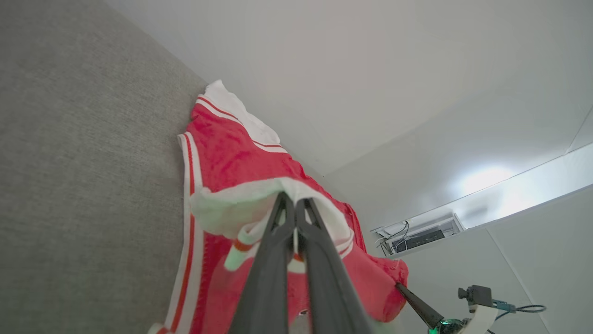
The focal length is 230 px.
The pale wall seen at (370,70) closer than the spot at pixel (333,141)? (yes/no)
yes

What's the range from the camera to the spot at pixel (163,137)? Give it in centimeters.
I'd estimate 20 cm.

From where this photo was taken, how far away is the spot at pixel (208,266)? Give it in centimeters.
Maybe 17 cm.

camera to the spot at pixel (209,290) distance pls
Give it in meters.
Maybe 0.16 m.

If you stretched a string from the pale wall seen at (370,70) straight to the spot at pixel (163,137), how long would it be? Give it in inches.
I get 19 in.

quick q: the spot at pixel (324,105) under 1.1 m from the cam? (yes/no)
yes

